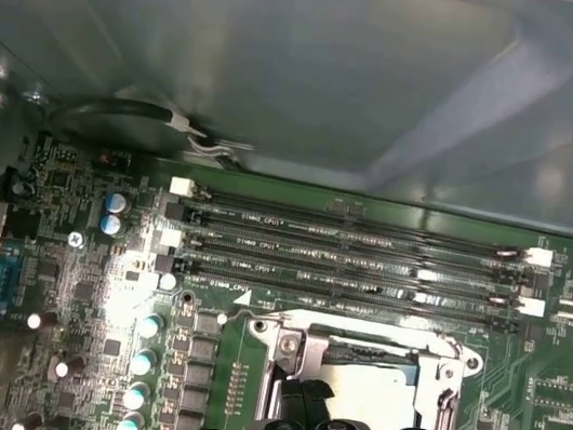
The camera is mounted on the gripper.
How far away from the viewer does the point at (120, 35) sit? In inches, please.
3.7 inches
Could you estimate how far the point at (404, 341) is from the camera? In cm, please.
18.2 centimeters
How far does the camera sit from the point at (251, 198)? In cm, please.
18.1 centimeters
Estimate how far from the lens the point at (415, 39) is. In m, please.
0.078 meters
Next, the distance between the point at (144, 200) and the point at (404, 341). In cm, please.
12.6 centimeters
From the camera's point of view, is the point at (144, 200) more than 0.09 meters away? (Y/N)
Y
